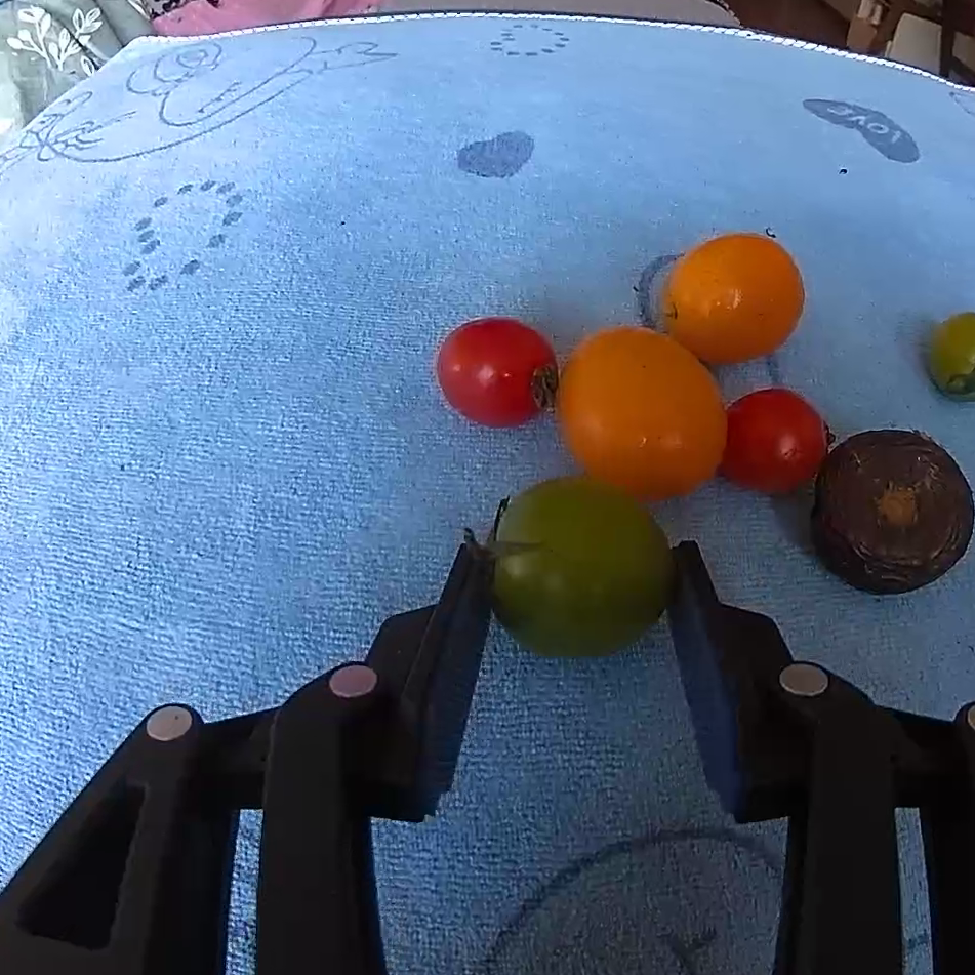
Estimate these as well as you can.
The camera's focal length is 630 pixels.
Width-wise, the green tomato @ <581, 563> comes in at 0.03 m.
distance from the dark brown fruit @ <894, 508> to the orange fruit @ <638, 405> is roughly 0.06 m
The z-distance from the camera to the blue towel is 0.14 m.
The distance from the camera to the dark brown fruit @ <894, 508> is 0.13 m.
